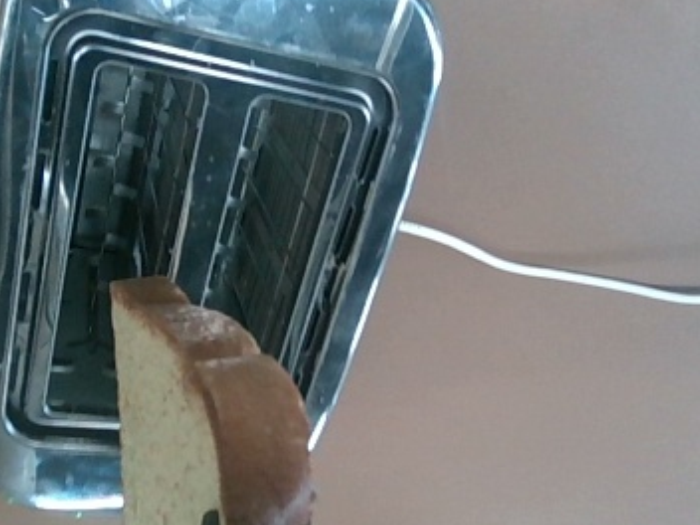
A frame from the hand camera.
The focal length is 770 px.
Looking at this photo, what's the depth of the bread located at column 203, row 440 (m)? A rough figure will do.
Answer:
0.14
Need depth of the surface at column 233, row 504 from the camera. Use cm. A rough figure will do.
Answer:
14
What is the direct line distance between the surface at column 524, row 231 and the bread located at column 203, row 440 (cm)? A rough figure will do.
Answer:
43
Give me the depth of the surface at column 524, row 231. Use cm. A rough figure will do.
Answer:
55
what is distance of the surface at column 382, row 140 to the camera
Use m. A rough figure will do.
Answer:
0.28
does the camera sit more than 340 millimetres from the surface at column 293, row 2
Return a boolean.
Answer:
false
